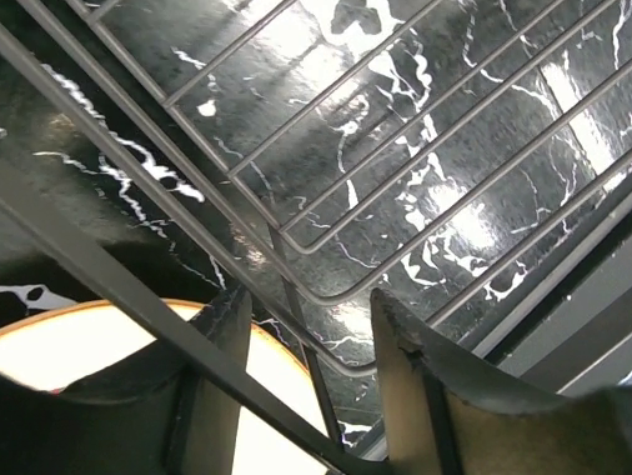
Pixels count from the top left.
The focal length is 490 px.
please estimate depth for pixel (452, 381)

Looks like 7.6 cm.

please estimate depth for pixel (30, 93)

Looks like 15.6 cm.

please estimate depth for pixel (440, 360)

Looks like 8.8 cm.

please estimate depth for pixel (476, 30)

Looks like 19.9 cm.

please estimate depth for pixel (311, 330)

Looks like 24.3 cm.

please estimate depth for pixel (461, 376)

Looks like 7.9 cm.

